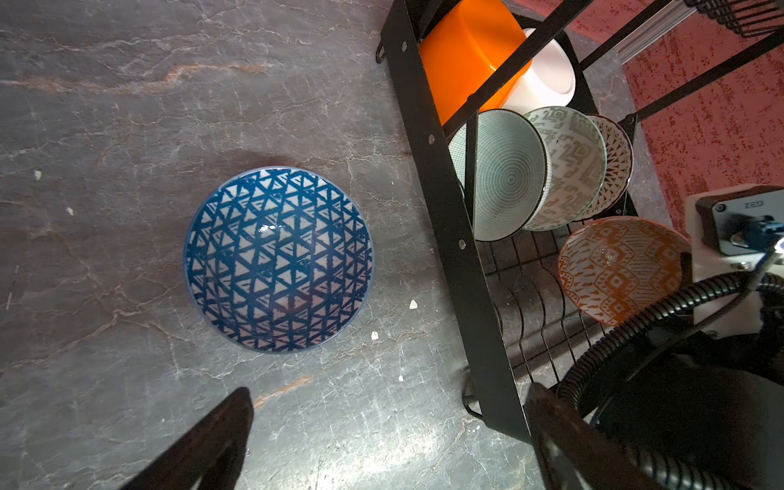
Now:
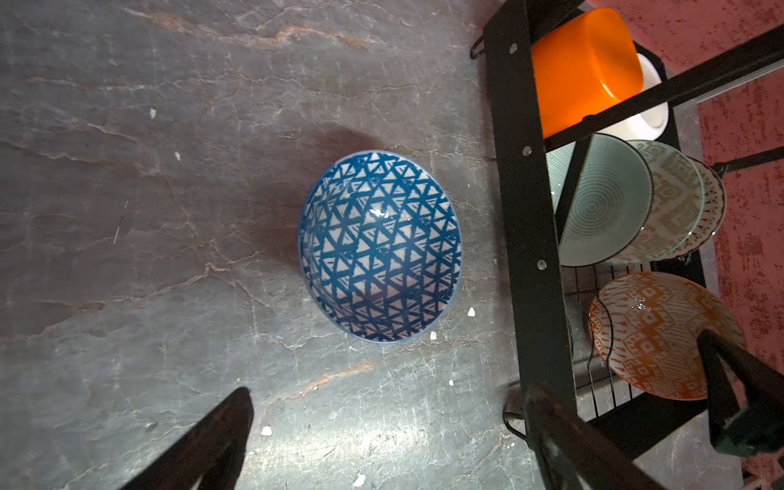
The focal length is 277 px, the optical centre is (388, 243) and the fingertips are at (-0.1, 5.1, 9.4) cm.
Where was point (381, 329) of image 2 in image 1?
[295, 339]
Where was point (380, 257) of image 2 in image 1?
[302, 269]
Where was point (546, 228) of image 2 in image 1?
[458, 209]
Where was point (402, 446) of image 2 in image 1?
[356, 453]
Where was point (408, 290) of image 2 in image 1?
[332, 295]
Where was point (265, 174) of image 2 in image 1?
[169, 212]
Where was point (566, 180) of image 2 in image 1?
[466, 159]
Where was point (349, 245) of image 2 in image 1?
[266, 264]
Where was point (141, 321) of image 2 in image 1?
[46, 382]
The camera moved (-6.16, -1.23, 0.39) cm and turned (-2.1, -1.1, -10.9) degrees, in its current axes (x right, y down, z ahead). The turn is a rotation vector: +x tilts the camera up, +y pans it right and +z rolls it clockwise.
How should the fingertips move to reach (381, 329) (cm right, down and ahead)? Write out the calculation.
In image 1: (295, 339)
Lens distortion: small
Without the rotation = (295, 339) rotated by (2.1, 1.1, 10.9) degrees = (287, 309)
Disparity in x = 287 - 381 = -94 px
Pixels from centre = 287 - 388 = -101 px
Depth = (focal length * move right - pixels from centre * move ahead) / disparity = (277 * (-6.16) - (-101) * 0.39) / (-94) = (-1706.32 - (-39.39)) / (-94) = -1666.93 / (-94) = 17.7 cm
Right of the camera ~ -0.5 cm
Down from the camera ~ 5.2 cm
From the fingertips = (right, down, depth) - fingertips = (-0.5, 5.2, 17.7) - (-0.1, 5.1, 9.4) = (-0.4, 0.1, 8.3) cm
Would closing now pinch that exact spot? no
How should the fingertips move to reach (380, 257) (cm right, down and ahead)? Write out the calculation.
In image 1: (302, 269)
Lens distortion: small
Without the rotation = (302, 269) rotated by (2.1, 1.1, 10.9) degrees = (306, 243)
Disparity in x = 306 - 380 = -74 px
Pixels from centre = 306 - 388 = -82 px
Depth = (focal length * move right - pixels from centre * move ahead) / disparity = (277 * (-6.16) - (-82) * 0.39) / (-74) = (-1706.32 - (-31.98)) / (-74) = -1674.34 / (-74) = 22.6 cm
Right of the camera = (x - centre x) * depth / focal length = (380 - 388) * 22.6 / 277 = -0.7 cm
Down from the camera = (y - centre y) * depth / focal length = (257 - 243) * 22.6 / 277 = 1.1 cm
From the fingertips = (right, down, depth) - fingertips = (-0.7, 1.1, 22.6) - (-0.1, 5.1, 9.4) = (-0.6, -4.0, 13.2) cm
Would closing now pinch that exact spot? no
